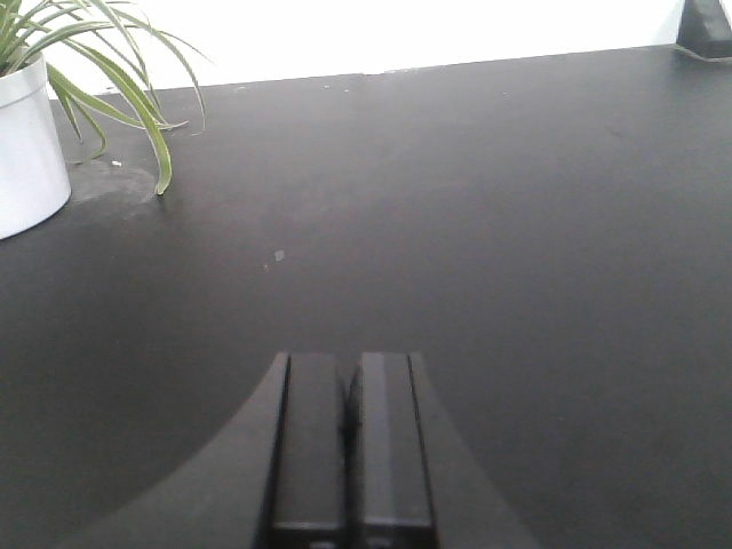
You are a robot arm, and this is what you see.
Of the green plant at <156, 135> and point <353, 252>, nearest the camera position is point <353, 252>.
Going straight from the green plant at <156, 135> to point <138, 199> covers 71 millimetres.
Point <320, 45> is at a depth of 813 millimetres.
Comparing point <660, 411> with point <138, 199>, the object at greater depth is point <138, 199>.
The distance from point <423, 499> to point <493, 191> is 429 millimetres.
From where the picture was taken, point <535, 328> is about 333 millimetres away.
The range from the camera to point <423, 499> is 77 millimetres.
